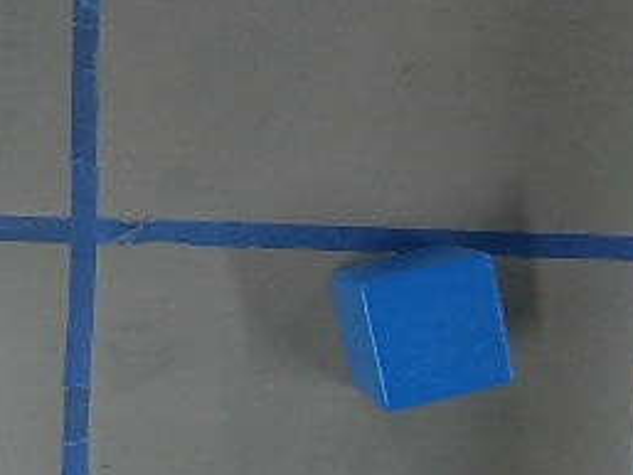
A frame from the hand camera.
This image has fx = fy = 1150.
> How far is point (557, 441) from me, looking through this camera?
48.6 centimetres
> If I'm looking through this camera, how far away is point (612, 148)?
48.2 centimetres
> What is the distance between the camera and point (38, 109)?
43.4 centimetres
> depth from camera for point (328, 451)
46.6 centimetres
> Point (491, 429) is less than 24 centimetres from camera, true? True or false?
False
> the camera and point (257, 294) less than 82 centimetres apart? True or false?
True
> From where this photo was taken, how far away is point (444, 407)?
47.5 centimetres
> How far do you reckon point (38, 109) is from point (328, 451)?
17.8 centimetres
